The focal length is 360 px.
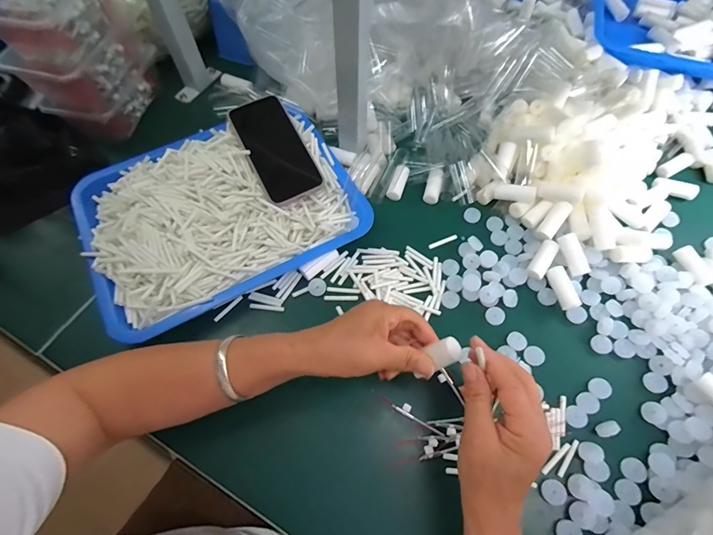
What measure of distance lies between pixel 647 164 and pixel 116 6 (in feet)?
2.491

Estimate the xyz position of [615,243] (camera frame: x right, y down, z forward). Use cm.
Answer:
(31.0, -2.9, 42.9)

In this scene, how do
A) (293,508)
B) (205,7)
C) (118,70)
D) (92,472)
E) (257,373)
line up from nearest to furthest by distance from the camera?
(257,373) < (293,508) < (92,472) < (118,70) < (205,7)

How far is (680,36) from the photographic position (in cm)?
58.0

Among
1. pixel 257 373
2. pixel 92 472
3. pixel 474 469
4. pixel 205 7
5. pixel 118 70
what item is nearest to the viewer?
pixel 474 469

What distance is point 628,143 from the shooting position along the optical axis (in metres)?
0.524

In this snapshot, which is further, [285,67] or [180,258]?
[285,67]

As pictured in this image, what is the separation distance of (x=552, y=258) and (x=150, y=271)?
0.466 meters

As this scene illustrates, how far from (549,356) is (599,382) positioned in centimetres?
5.3

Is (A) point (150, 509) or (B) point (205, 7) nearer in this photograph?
(A) point (150, 509)

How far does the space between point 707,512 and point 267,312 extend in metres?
0.426

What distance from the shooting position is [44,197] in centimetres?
45.4

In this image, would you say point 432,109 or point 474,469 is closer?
point 474,469

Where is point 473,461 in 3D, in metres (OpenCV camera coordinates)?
(0.088, 0.147, 0.271)

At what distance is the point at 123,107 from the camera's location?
50.8 cm

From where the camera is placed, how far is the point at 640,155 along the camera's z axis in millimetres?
521

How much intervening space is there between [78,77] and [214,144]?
0.168 metres

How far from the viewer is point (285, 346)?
308mm

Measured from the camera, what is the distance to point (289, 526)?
14.60 inches

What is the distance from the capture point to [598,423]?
37.0 centimetres

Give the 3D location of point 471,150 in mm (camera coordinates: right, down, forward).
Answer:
(166, -169, 518)

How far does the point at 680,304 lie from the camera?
42.5 centimetres

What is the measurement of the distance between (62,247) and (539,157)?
647mm
